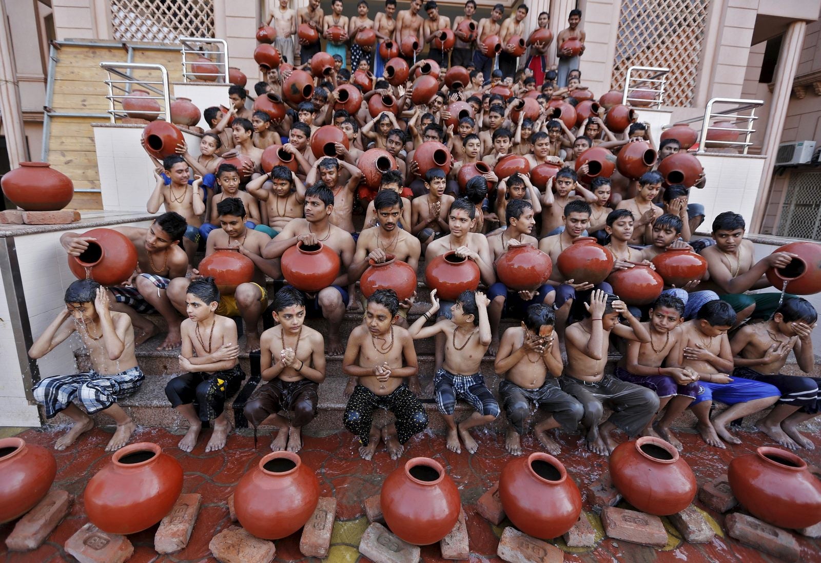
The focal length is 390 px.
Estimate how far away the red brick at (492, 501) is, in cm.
257.0
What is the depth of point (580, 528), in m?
2.416
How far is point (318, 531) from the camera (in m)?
2.320
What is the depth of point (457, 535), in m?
2.301
